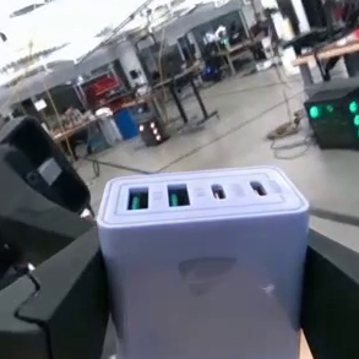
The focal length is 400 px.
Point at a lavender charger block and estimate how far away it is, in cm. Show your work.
Pixel: (202, 277)
Opposite edges: (108, 281), (301, 281)
Span in the image = 301 - 108 = 193 px
Real span ≈ 4.4 cm
Distance from the camera = focal length × real span / span in the image = 400 × 4.4 / 193 = 9.1 cm
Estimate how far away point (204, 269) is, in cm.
8.9
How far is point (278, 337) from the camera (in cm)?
9.6
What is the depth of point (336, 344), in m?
0.08
